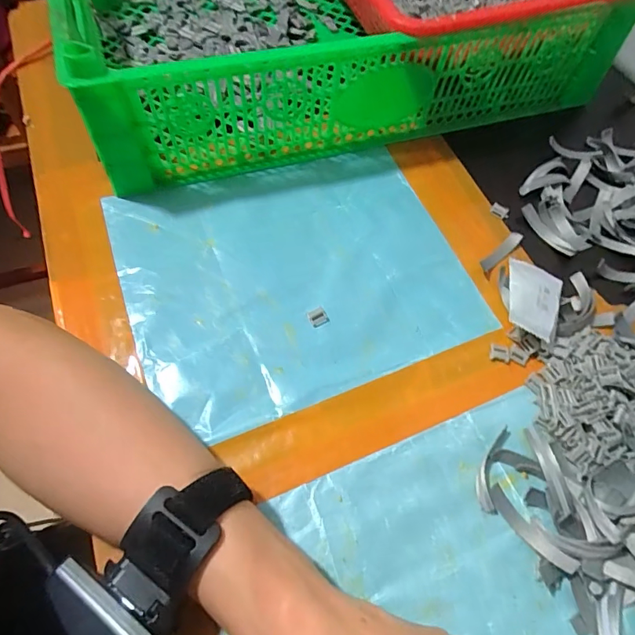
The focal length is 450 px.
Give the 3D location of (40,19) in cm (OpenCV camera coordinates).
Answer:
(-29.8, -32.0, 48.2)

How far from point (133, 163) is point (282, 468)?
0.252 metres

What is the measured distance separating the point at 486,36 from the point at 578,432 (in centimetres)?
30.0

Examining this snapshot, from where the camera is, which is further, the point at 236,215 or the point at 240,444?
the point at 236,215

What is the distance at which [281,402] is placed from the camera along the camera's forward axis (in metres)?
0.285

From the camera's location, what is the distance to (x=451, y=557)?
0.249 meters

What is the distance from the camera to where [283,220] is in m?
0.356

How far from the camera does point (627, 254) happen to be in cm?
35.9

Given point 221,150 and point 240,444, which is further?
point 221,150

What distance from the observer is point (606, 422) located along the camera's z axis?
278mm

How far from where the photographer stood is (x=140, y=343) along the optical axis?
0.299 metres

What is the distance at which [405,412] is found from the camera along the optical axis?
11.30 inches

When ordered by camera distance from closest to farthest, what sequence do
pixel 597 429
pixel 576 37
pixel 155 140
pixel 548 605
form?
pixel 548 605
pixel 597 429
pixel 155 140
pixel 576 37

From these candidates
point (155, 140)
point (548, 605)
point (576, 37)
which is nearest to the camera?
point (548, 605)

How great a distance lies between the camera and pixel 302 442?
0.275 metres

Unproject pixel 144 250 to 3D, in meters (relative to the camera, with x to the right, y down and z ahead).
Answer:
(-0.129, -0.050, 0.336)

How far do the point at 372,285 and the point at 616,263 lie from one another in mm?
199

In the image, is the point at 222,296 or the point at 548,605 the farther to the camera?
the point at 222,296

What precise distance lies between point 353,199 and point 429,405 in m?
0.180

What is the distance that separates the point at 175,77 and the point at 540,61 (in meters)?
0.319

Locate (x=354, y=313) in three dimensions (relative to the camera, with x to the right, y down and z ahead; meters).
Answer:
(0.026, -0.003, 0.318)

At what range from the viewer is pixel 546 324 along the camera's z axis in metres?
0.301

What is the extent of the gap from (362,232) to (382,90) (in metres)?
0.121
